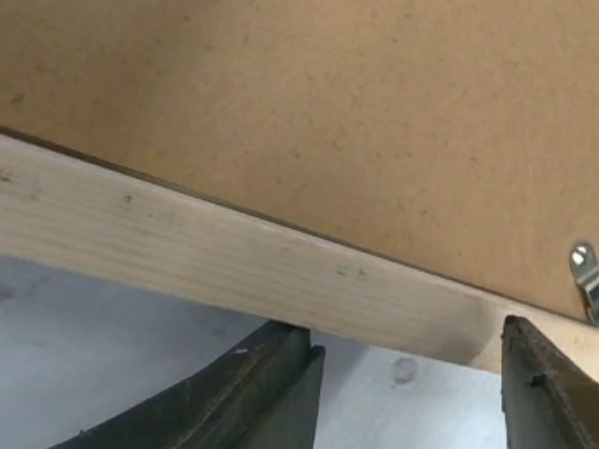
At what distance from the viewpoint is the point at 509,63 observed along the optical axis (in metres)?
0.155

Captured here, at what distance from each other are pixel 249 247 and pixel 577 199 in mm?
83

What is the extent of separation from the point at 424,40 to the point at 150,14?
52 mm

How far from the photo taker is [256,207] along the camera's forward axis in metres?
0.140

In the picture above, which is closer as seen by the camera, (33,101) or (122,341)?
(33,101)

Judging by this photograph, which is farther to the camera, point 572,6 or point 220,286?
point 572,6

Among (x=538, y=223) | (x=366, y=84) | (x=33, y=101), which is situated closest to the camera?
(x=33, y=101)

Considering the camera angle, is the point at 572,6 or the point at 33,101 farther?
the point at 572,6

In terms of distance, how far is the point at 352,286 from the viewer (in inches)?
5.67

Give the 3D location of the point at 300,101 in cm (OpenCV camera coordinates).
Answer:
(0.1, -2.2, 13.9)

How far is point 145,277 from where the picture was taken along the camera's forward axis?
128mm

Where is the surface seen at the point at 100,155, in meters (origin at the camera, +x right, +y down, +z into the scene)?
(-0.031, -0.011, 0.127)

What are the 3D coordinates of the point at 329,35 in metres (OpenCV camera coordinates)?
(0.006, -0.034, 0.138)

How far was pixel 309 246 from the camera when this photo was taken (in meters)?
0.138

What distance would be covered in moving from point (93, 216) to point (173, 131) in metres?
0.020

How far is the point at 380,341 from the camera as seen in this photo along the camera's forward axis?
0.492ft

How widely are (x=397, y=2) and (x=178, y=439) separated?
9.1cm

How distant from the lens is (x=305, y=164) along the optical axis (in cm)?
14.2

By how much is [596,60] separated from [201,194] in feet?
0.311

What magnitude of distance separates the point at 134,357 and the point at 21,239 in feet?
0.119

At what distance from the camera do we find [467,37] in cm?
14.9

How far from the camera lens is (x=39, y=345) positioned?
138mm

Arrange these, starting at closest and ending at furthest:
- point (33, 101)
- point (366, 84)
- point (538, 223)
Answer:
1. point (33, 101)
2. point (366, 84)
3. point (538, 223)
